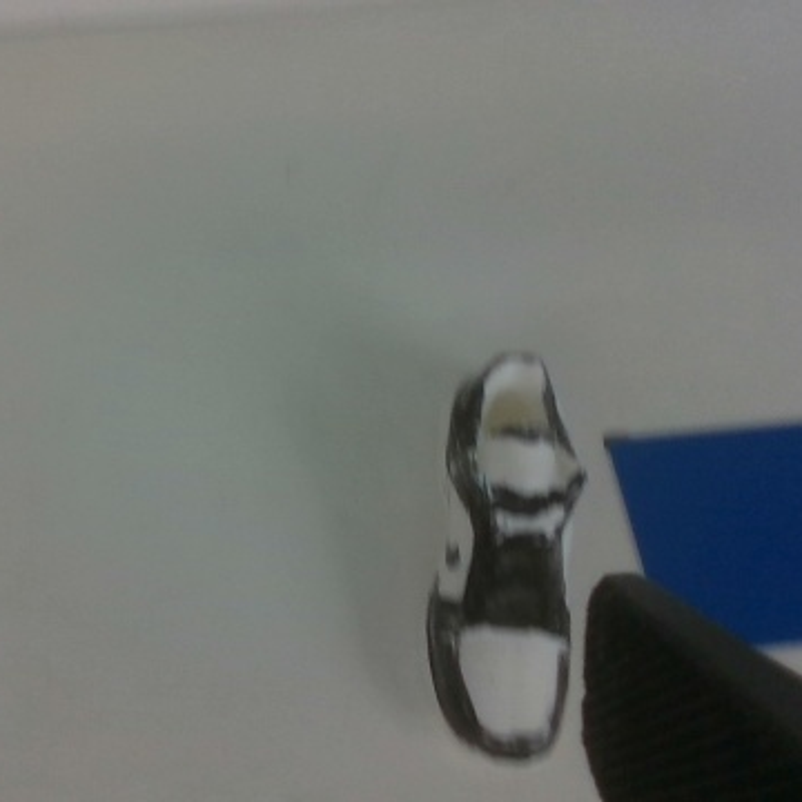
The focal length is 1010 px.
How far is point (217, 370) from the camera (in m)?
0.48
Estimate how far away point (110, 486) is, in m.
0.45
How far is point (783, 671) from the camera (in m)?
0.09
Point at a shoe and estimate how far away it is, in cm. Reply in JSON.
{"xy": [509, 555], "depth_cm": 36.5}
